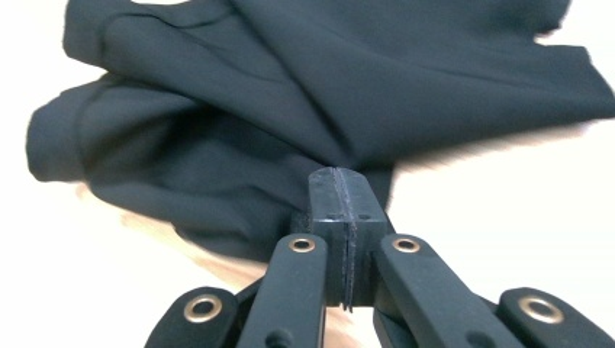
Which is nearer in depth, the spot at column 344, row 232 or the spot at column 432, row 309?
The spot at column 432, row 309.
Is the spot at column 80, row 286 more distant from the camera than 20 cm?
No.
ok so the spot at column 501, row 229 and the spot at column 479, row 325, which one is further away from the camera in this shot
The spot at column 501, row 229.
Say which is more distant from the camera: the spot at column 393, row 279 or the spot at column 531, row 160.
The spot at column 531, row 160.
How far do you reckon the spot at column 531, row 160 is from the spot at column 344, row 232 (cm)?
About 12.1 cm.
